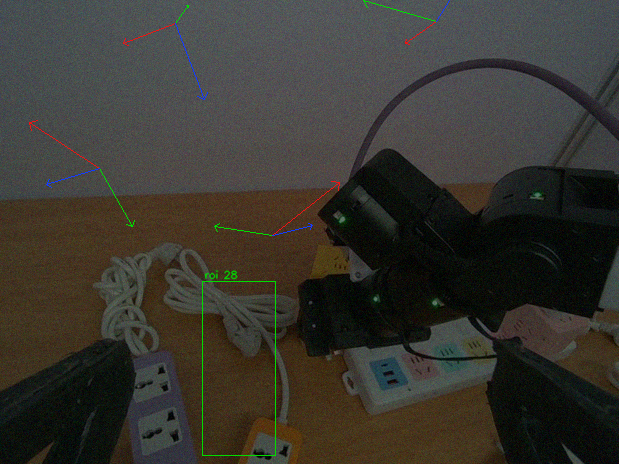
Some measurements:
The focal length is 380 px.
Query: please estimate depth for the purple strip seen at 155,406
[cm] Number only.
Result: 35.3
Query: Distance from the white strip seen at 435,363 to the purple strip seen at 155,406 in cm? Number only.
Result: 30.1
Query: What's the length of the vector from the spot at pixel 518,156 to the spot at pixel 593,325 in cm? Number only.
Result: 40.7
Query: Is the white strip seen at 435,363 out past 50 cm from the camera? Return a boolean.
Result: false
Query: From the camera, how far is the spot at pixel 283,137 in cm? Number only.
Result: 64.0
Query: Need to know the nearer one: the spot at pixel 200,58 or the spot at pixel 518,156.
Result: spot at pixel 200,58
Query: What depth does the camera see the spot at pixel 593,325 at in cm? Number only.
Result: 53.8
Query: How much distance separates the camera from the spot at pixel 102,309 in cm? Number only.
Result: 45.8
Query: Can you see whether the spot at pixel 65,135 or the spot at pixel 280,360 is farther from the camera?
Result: spot at pixel 65,135
